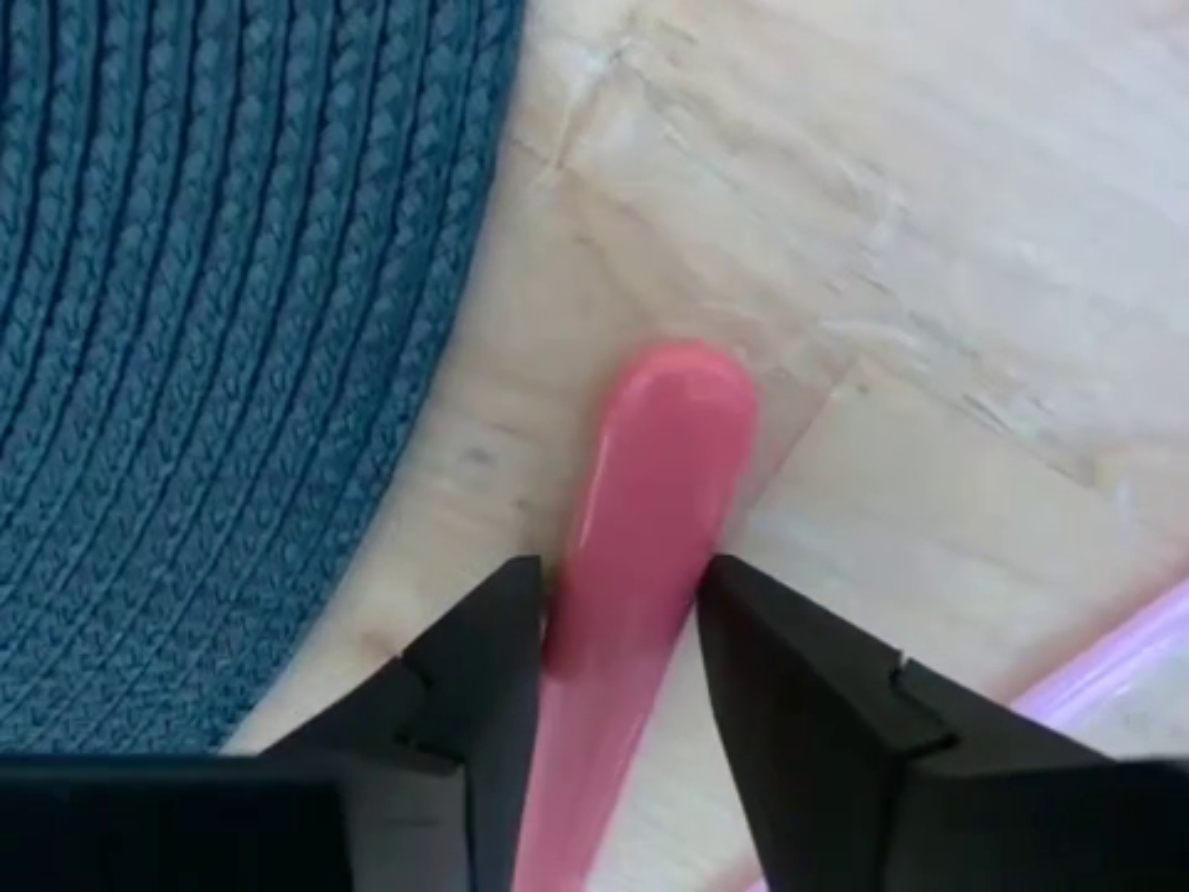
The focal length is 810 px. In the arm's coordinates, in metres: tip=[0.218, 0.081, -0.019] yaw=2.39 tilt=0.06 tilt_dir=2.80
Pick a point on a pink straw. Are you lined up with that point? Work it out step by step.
Pink straw: at (1177, 620)
Going straight down, the gripper lands at: (616, 588)
Gap right in the picture: about 0.075 m
Gap up in the picture: about -0.003 m
Picture right, in the arm's axes = (cos(yaw), sin(yaw)) = (cos(2.39), sin(2.39)) = (-0.731, 0.683)
Picture up, in the arm's axes = (-sin(yaw), cos(yaw)) = (-0.683, -0.731)
Move = gap right * picture right + gap up * picture up = 0.075 * (-0.731, 0.683) + (-0.003) * (-0.683, -0.731) = (-0.053, 0.053) m
Target = tip + move = (0.218, 0.081) + (-0.053, 0.053) = (0.165, 0.134) m
Distance to move = sqrt((-0.053)^2 + 0.053^2) = 0.075 m
Lined up (within 0.02 m)? 0.075 >= 0.02, so no
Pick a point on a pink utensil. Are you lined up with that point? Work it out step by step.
Pink utensil: at (650, 469)
Going straight down, the gripper lands at: (616, 588)
Gap right in the picture: about 0.002 m
Gap up in the picture: about 0.020 m
Picture right, in the arm's axes = (cos(yaw), sin(yaw)) = (cos(2.39), sin(2.39)) = (-0.731, 0.683)
Picture up, in the arm's axes = (-sin(yaw), cos(yaw)) = (-0.683, -0.731)
Move = gap right * picture right + gap up * picture up = 0.002 * (-0.731, 0.683) + 0.020 * (-0.683, -0.731) = (-0.015, -0.013) m
Target = tip + move = (0.218, 0.081) + (-0.015, -0.013) = (0.203, 0.068) m
Distance to move = sqrt((-0.015)^2 + (-0.013)^2) = 0.01985 m
Lined up (within 0.02 m)? 0.01985 < 0.02, so yes
